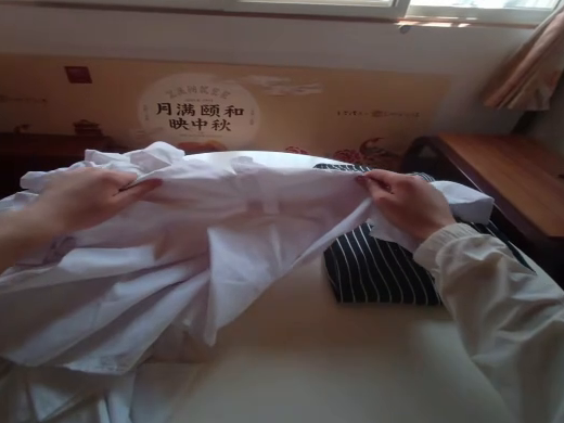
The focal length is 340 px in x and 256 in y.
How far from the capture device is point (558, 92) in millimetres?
1375

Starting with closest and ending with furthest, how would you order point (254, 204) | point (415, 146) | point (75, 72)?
point (254, 204) → point (75, 72) → point (415, 146)

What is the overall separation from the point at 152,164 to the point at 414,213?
1.330 feet

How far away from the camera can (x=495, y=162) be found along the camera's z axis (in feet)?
4.269

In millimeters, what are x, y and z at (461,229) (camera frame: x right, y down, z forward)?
(191, 21, 403)

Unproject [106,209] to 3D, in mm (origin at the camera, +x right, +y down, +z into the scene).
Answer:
(-197, -3, 378)

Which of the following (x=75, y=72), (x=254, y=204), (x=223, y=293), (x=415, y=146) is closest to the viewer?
(x=223, y=293)

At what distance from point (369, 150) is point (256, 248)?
1.440m

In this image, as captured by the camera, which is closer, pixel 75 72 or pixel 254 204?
pixel 254 204

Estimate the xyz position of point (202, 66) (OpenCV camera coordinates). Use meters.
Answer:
(-0.323, -0.777, 1.258)

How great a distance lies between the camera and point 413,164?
1.665m

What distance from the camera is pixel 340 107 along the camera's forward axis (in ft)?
4.809

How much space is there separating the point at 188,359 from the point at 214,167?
281 mm

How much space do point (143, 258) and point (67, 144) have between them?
1.500 meters

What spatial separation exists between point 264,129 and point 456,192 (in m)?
1.143

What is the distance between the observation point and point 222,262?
0.401m

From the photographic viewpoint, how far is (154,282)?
0.400m

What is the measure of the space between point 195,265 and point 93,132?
143.8 centimetres

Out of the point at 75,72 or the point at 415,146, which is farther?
the point at 415,146

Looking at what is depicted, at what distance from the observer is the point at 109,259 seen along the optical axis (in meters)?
0.375

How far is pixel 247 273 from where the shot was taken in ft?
1.344

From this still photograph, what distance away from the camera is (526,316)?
350 millimetres
